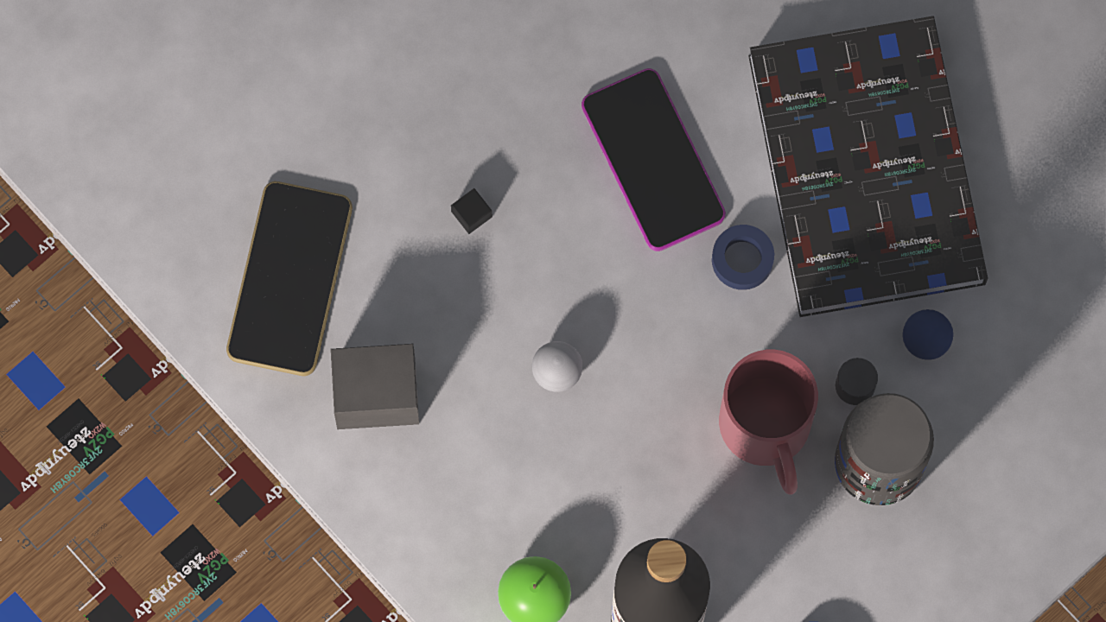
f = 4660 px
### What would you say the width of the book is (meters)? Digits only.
0.16

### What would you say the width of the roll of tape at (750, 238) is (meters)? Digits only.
0.05

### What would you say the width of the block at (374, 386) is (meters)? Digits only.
0.07

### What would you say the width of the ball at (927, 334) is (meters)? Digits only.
0.04

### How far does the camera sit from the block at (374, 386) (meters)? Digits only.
3.87

